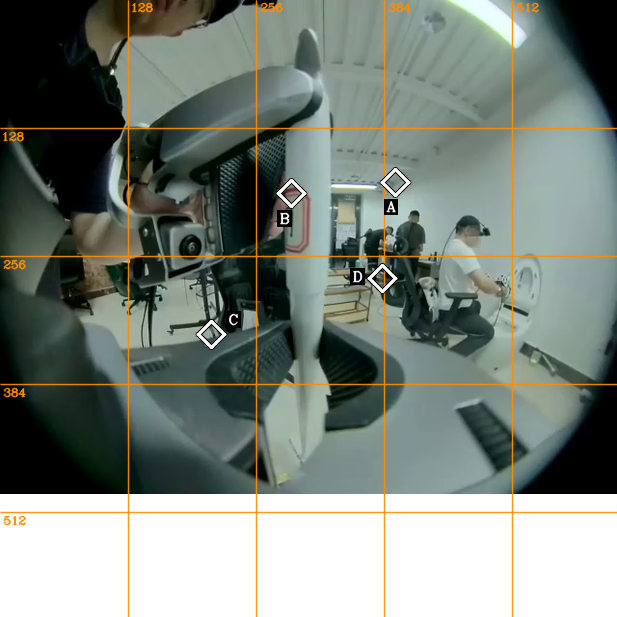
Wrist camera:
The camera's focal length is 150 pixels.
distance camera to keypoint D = 136.4 inches
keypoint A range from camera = 141.4 inches
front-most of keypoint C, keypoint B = keypoint B
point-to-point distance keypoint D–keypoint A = 106.2 inches
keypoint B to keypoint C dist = 71.9 inches
